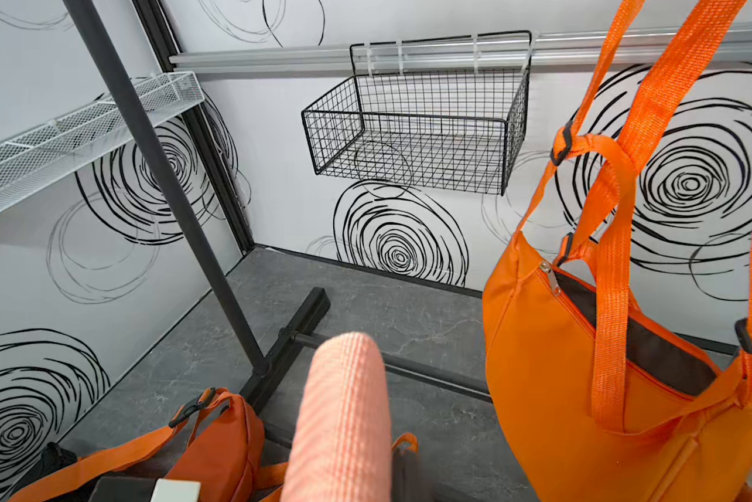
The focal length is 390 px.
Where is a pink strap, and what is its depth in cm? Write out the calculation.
Position in the image: (339, 466)
Edges: (288, 462), (390, 480)
Size in the image = sqrt((390 - 288)^2 + (480 - 462)^2) = 104 px
Physical size: about 2.2 cm
Distance = focal length * physical size / size in the image = 390 * 2.2 / 104 = 8.3 cm
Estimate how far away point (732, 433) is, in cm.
22.8
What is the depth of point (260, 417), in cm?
62.9
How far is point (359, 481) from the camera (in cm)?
7.4
